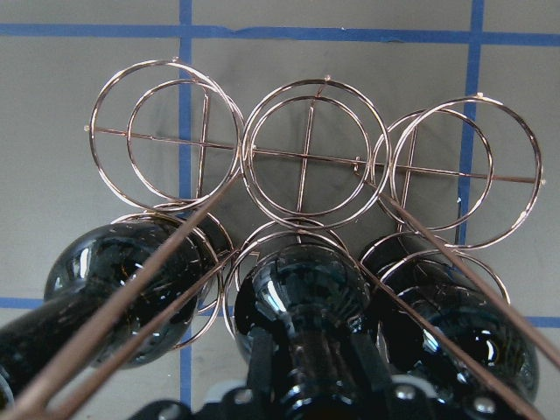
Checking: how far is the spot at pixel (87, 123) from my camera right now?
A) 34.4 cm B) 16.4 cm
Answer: A) 34.4 cm
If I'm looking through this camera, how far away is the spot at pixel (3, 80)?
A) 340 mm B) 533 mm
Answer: A) 340 mm
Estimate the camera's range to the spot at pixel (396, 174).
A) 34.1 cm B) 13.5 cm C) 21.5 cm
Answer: A) 34.1 cm
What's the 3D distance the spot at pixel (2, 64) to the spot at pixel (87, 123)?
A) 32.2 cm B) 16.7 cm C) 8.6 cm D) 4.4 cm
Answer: C) 8.6 cm
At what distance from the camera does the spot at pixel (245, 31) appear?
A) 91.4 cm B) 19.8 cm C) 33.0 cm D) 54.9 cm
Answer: C) 33.0 cm
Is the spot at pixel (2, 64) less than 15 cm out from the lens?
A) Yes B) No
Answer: B) No
